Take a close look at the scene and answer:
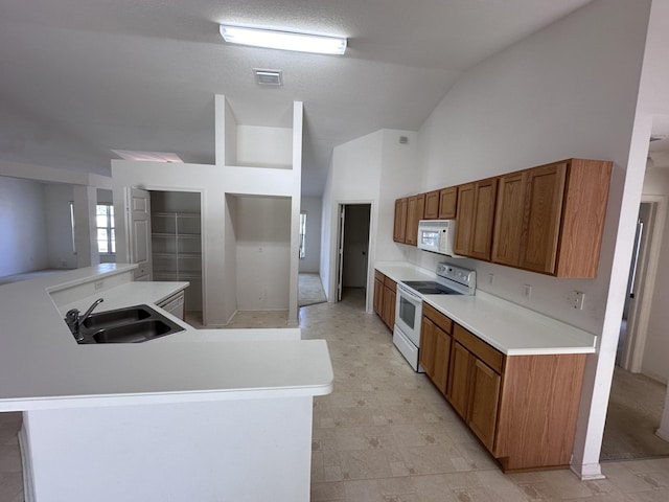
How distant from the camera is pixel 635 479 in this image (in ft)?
6.11

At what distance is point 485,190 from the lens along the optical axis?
8.12ft

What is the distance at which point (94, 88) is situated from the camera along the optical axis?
3.73 m

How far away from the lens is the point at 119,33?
2867 mm

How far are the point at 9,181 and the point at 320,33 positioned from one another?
9340mm

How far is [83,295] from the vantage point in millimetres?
2400

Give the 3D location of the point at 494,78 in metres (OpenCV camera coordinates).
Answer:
(1.68, -1.81, 2.90)

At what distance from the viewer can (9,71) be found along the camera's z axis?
3465 millimetres

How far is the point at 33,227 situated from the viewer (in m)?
7.79

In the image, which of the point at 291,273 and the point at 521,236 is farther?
the point at 291,273

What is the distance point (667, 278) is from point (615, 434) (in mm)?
1824

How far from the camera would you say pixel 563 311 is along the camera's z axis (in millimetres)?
2041

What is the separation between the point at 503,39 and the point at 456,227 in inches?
71.6

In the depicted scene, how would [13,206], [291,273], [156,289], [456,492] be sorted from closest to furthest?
[456,492] < [156,289] < [291,273] < [13,206]

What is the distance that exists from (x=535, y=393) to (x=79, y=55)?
5.48 m

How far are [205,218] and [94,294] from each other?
71.0 inches

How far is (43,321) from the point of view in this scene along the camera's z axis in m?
1.52

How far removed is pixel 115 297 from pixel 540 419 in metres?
3.49

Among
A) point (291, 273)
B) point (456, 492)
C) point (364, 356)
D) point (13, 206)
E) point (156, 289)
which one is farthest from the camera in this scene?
point (13, 206)

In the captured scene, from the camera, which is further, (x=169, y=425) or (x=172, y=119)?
(x=172, y=119)

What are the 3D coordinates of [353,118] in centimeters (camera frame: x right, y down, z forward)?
(32, -216, 451)

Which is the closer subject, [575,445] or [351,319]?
[575,445]

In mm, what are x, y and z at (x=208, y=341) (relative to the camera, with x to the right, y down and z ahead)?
(-648, 465, 1421)
